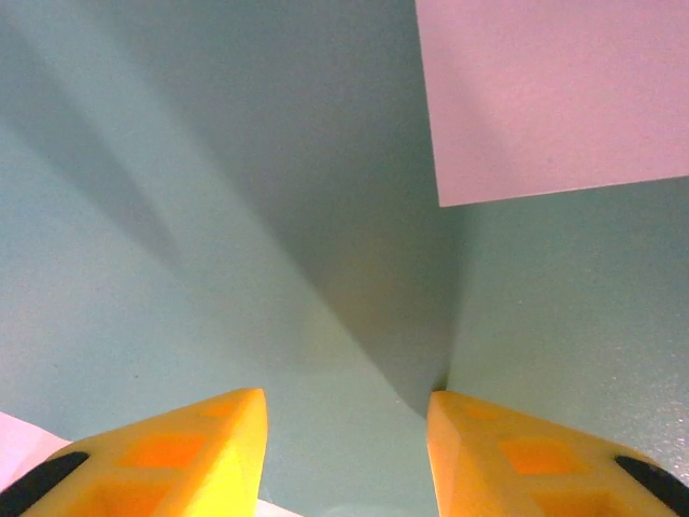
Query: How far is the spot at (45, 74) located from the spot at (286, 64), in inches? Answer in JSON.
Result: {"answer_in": 2.1}
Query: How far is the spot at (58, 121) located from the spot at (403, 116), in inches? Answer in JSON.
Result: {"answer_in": 2.9}
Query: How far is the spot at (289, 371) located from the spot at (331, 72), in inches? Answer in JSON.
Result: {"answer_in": 2.7}
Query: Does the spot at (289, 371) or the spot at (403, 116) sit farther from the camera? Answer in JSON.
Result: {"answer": "spot at (289, 371)"}
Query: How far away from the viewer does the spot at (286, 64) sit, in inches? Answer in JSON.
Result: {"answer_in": 2.7}
